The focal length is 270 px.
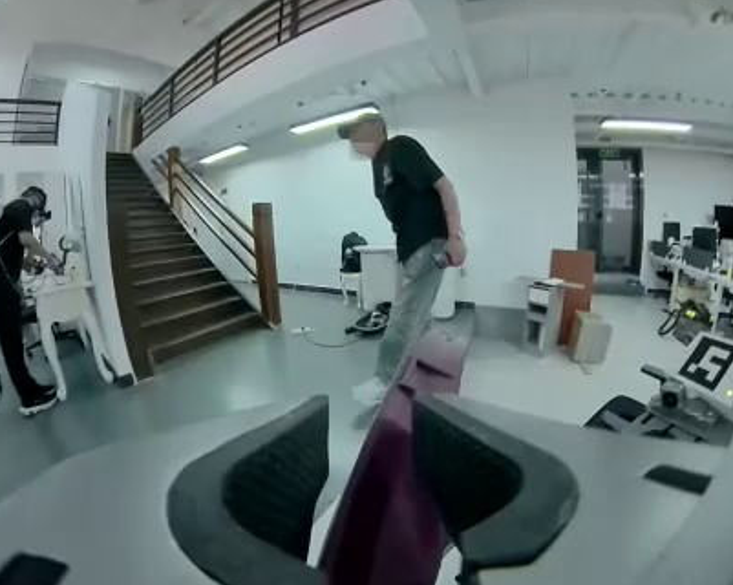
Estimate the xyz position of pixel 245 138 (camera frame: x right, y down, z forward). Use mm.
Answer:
(-1987, -2499, 3866)

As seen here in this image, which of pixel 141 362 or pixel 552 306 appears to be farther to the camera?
pixel 552 306

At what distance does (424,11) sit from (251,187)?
12.592 ft

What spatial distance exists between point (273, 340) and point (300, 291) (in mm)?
1690

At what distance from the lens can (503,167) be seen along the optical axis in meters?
2.546

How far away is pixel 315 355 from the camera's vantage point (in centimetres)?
221.4

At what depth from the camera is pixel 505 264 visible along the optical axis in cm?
279.3

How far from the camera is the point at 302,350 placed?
7.573ft

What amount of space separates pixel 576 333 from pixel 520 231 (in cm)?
117.5

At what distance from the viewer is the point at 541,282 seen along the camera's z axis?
237.0 cm

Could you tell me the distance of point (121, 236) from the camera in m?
1.473

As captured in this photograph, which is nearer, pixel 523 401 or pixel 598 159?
pixel 523 401

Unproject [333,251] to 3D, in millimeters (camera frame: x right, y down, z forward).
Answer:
(-457, -569, 3764)

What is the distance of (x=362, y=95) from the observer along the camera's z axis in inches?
110.28

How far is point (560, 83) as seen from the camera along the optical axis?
2003 mm

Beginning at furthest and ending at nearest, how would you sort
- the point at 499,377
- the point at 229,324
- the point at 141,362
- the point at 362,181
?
1. the point at 362,181
2. the point at 229,324
3. the point at 499,377
4. the point at 141,362

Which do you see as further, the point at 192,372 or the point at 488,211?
the point at 488,211

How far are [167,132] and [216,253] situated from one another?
6.749ft

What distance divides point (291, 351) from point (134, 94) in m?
6.482

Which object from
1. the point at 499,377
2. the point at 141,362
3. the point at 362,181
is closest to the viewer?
the point at 141,362

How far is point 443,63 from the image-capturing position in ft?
6.873

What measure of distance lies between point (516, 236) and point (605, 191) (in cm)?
309.2

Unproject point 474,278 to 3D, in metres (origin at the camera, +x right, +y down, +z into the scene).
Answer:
(1.216, -0.143, 2.989)
